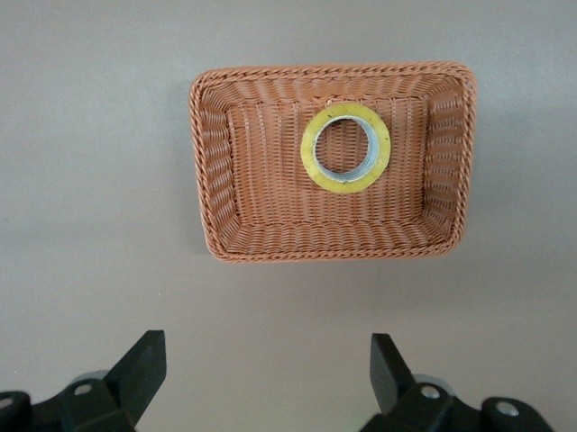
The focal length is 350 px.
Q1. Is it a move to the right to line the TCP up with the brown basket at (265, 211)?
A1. No

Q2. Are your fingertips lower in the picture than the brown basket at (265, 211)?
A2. Yes.

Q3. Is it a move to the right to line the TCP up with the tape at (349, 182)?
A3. Yes

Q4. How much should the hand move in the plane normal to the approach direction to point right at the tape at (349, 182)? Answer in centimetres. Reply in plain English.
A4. In the tool frame, pointing the fingers straight at the tape at (349, 182) calls for a shift of 8.5 cm right and 8.5 cm up.

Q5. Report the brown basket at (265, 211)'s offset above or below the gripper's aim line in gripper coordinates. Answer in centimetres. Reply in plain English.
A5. The TCP, moving up or down in gripper coordinates to center on the brown basket at (265, 211), needs to go 4.3 cm up.

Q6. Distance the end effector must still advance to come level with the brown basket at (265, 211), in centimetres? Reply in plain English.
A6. Ignoring sideways offset, the brown basket at (265, 211) is ahead of the fingertips along the gripper's pointing direction by 36.1 cm.

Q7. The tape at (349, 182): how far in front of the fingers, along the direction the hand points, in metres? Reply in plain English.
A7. Depth-wise, along the approach, the tape at (349, 182) lies in front of the fingers by 0.297 m.

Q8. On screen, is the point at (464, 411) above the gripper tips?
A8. No.

